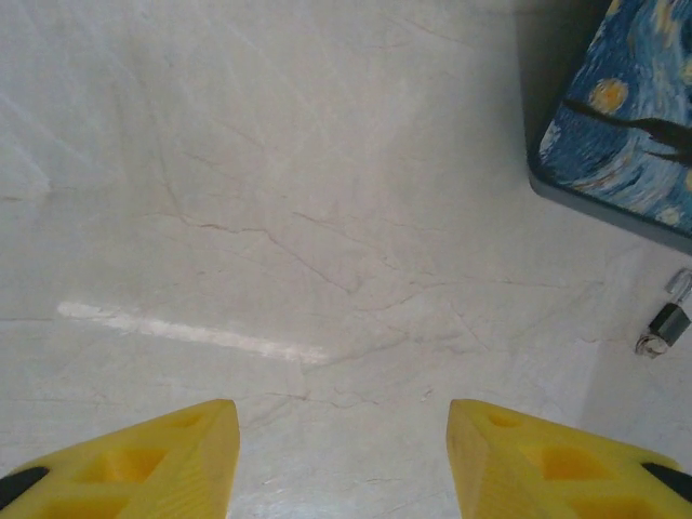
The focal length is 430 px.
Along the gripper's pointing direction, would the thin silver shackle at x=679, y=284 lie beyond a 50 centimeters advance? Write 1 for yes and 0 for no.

0

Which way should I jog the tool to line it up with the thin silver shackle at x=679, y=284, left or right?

right

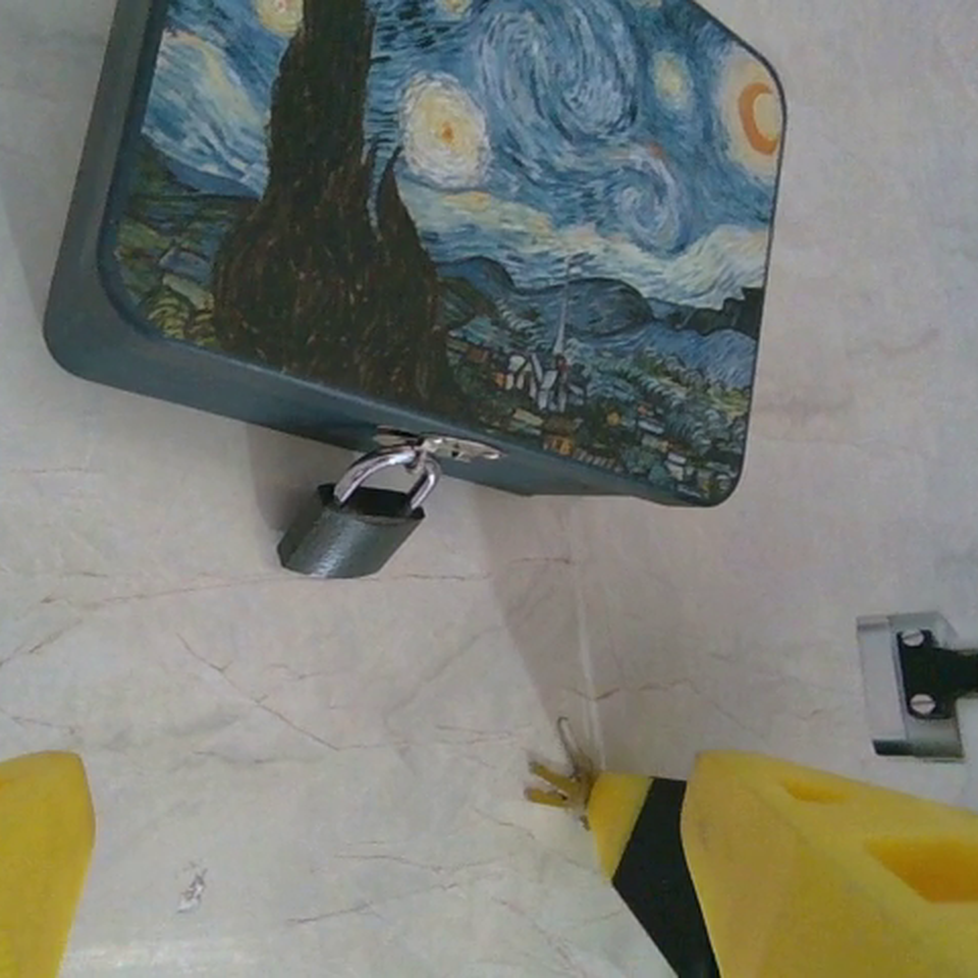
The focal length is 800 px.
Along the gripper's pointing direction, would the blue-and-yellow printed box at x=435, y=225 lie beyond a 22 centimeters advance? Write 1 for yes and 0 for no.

0

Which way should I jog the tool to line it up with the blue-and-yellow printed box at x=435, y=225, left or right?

right

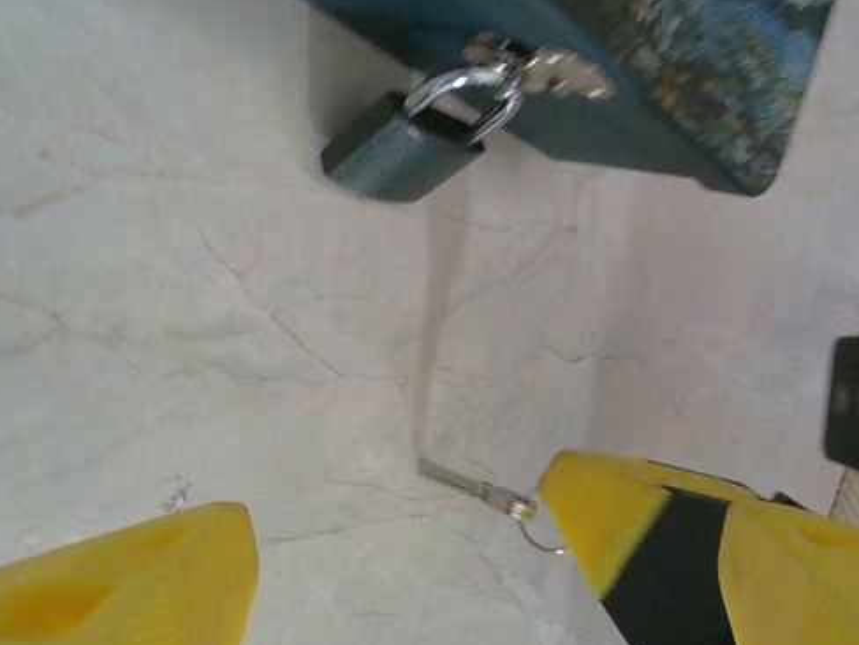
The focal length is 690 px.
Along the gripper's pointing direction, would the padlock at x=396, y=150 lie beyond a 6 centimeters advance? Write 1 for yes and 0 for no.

1

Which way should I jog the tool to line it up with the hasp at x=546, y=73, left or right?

right

